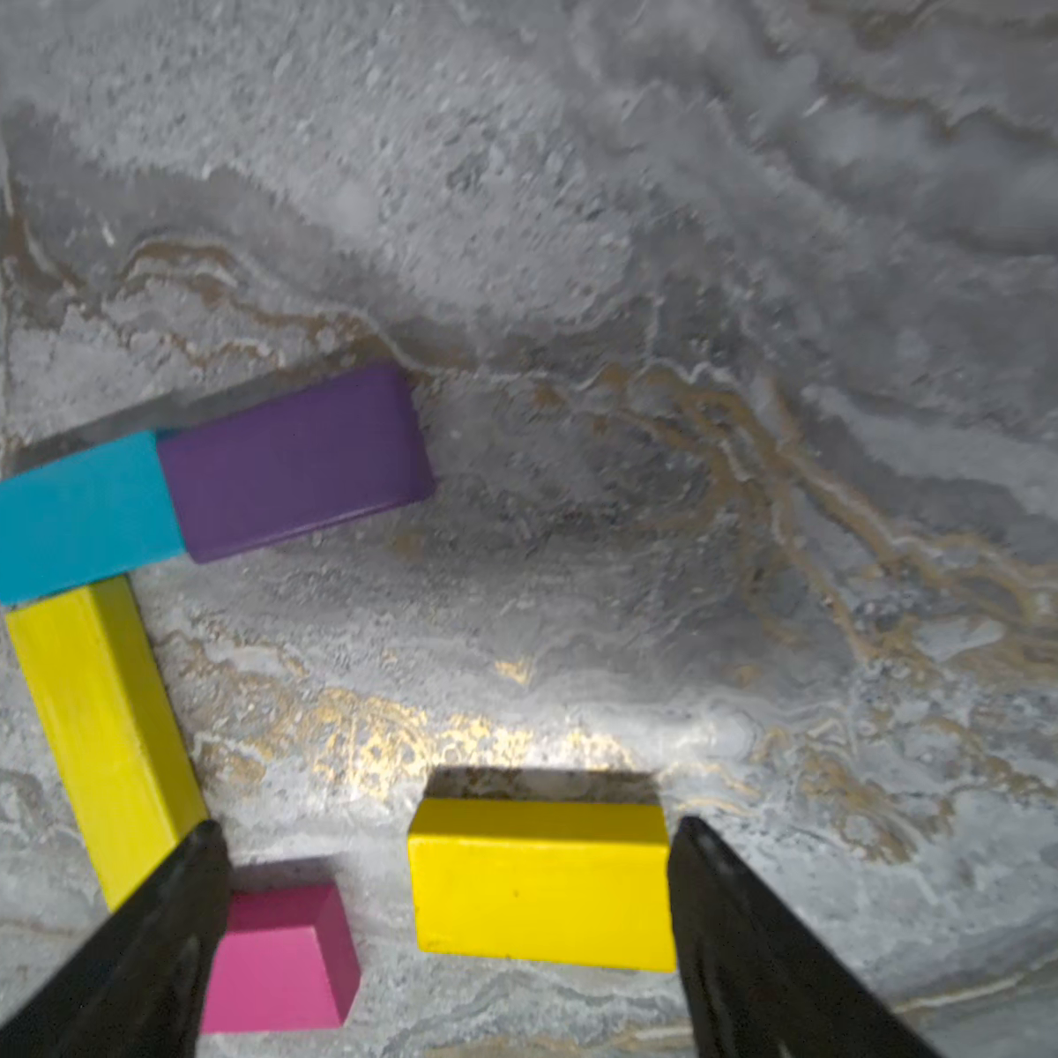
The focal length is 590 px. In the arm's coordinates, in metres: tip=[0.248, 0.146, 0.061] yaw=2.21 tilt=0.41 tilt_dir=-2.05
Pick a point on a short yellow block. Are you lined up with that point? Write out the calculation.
Short yellow block: pixel (542, 883)
Spot straight below the gripper: (502, 707)
Offset right in the picture: about 0.012 m
Offset up in the picture: about -0.034 m
Picture right, in the arm's axes = (cos(yaw), sin(yaw)) = (cos(2.21), sin(2.21)) = (-0.597, 0.803)
Picture up, in the arm's axes = (-sin(yaw), cos(yaw)) = (-0.803, -0.597)
Move = offset right * picture right + offset up * picture up = 0.012 * (-0.597, 0.803) + (-0.034) * (-0.803, -0.597) = (0.020, 0.030) m
Target = tip + move = (0.248, 0.146) + (0.020, 0.030) = (0.268, 0.176) m
Length of the move = sqrt(0.020^2 + 0.030^2) = 0.036 m
Lined up (within 0.02 m)? 0.036 >= 0.02, so no
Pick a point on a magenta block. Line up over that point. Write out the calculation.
Magenta block: pixel (280, 957)
Spot straight below the gripper: (502, 707)
Offset right in the picture: about -0.056 m
Offset up in the picture: about -0.064 m
Picture right, in the arm's axes = (cos(yaw), sin(yaw)) = (cos(2.21), sin(2.21)) = (-0.597, 0.803)
Picture up, in the arm's axes = (-sin(yaw), cos(yaw)) = (-0.803, -0.597)
Move = offset right * picture right + offset up * picture up = -0.056 * (-0.597, 0.803) + (-0.064) * (-0.803, -0.597) = (0.085, -0.007) m
Target = tip + move = (0.248, 0.146) + (0.085, -0.007) = (0.333, 0.139) m
Length of the move = sqrt(0.085^2 + (-0.007)^2) = 0.085 m
Lined up to begin with (within 0.02 m)? 0.085 >= 0.02, so no
